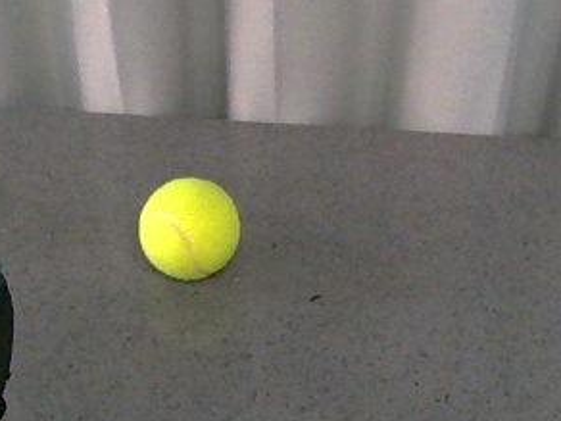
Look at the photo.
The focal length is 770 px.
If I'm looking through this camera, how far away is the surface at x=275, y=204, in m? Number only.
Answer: 0.604
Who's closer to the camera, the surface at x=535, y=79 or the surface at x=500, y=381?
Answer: surface at x=500, y=381
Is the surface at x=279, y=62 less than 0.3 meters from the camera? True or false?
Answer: false
